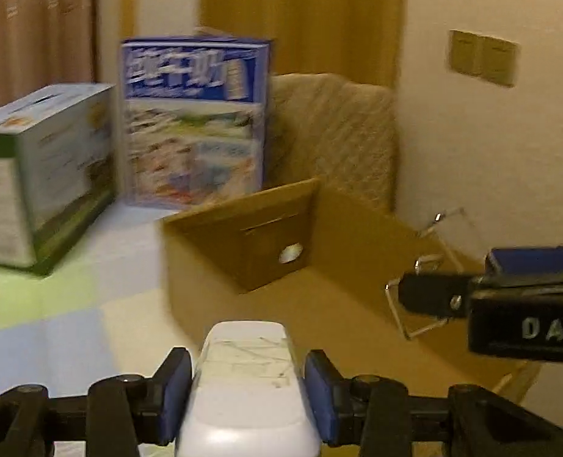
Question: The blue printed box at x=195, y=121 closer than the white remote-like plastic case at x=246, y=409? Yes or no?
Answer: no

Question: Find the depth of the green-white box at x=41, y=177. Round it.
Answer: The camera is 52cm from the green-white box at x=41, y=177.

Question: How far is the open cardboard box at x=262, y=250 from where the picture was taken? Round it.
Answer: 54cm, roughly.

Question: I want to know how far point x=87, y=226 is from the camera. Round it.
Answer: Approximately 66cm.

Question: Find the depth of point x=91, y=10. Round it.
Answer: The depth is 126cm.

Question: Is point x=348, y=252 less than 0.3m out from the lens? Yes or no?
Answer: no

